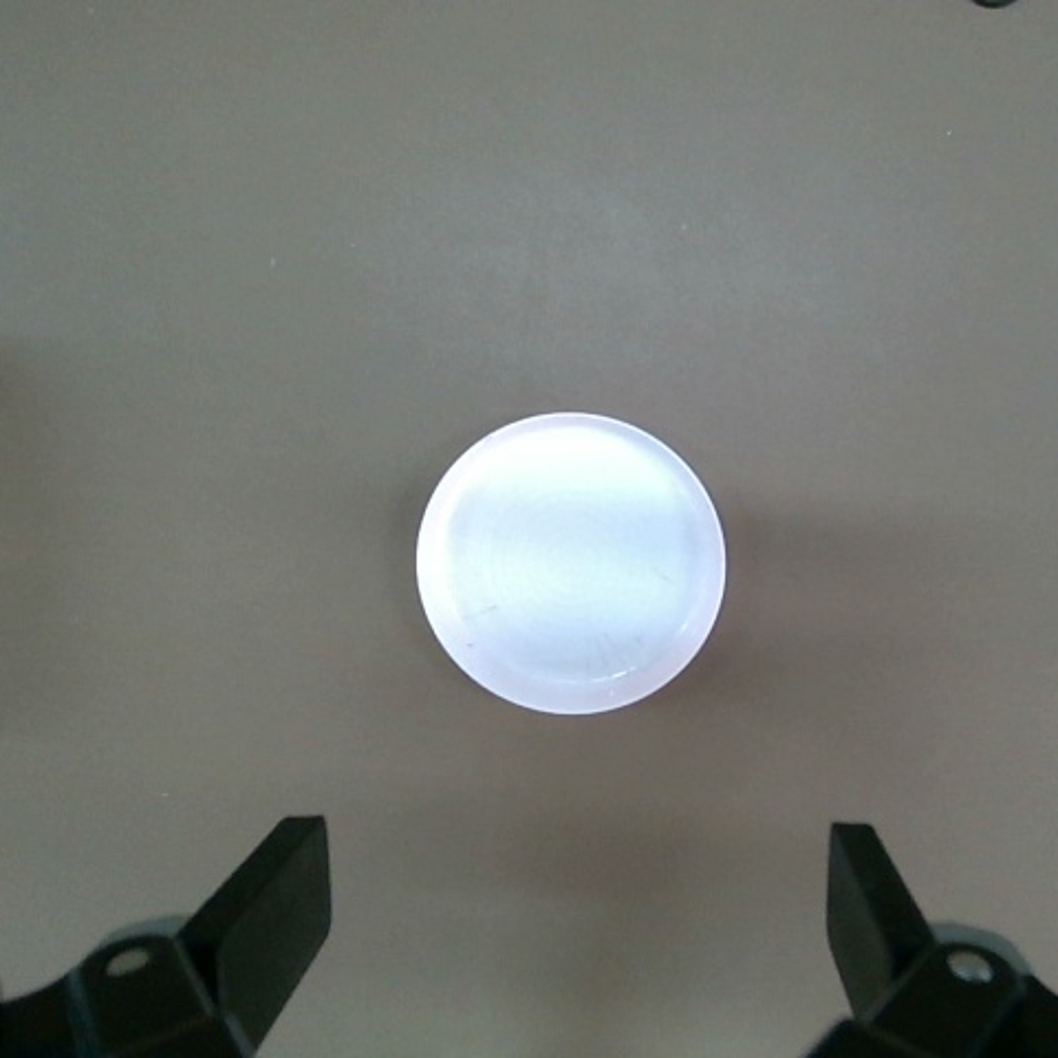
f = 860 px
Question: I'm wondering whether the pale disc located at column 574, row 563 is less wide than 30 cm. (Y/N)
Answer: Y

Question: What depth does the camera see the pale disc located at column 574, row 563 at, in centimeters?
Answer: 52.6

